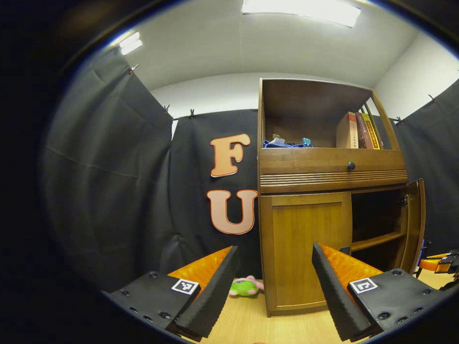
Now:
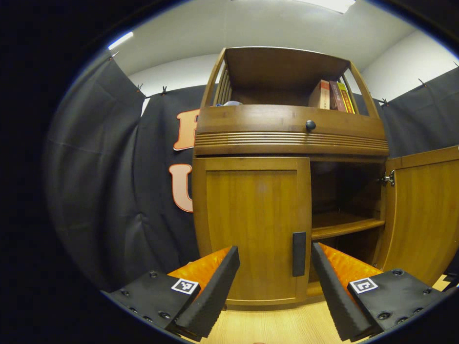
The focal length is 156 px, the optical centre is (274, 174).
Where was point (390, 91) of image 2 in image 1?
[403, 108]
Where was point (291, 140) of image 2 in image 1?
[337, 179]
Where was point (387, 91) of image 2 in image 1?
[400, 107]
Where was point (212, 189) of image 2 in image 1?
[278, 220]
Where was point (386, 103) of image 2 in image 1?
[401, 121]
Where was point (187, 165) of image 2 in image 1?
[226, 191]
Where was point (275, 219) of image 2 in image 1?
[326, 240]
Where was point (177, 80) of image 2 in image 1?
[202, 102]
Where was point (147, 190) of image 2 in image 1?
[184, 213]
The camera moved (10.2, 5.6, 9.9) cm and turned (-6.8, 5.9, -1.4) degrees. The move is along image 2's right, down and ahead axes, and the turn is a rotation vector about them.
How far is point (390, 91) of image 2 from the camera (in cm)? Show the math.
In image 1: (403, 108)
Lens distortion: too large to triangulate
Estimated depth ≈ 124.7 cm
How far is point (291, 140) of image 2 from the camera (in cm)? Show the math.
In image 1: (337, 179)
Lens distortion: too large to triangulate
Estimated depth ≈ 35.3 cm
